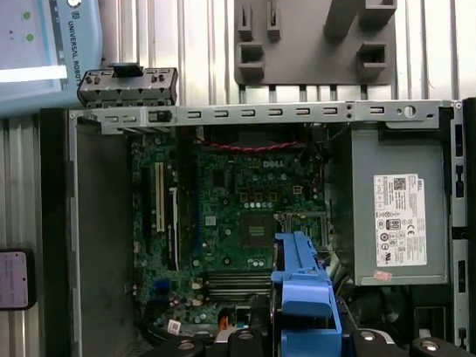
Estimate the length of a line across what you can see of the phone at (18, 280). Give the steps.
Actual span ≈ 7.9 cm
Edge pixels: (18, 249), (18, 310)
Span in pixels = 310 − 249 = 61 px
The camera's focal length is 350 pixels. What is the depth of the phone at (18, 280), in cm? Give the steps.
Depth = focal length × actual span / span in pixels = 350 × 7.9 / 61 = 45.3 cm
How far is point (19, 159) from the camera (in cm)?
45.5
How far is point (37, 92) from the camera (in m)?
0.422
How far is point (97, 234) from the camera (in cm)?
32.9
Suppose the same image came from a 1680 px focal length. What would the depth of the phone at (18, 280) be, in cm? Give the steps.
Depth = focal length × actual span / span in pixels = 1680 × 7.9 / 61 = 217.6 cm
